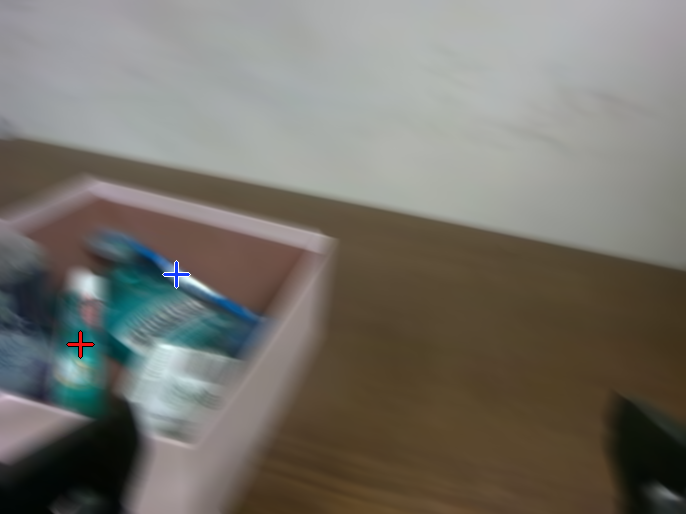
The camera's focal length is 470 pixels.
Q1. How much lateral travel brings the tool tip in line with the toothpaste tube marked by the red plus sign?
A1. 6.9 inches to the left

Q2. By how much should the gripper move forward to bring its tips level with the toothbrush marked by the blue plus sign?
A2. Approximately 9.9 inches

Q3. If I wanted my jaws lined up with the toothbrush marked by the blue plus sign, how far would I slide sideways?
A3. 5.9 inches to the left

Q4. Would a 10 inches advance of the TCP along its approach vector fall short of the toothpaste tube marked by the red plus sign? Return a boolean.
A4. False

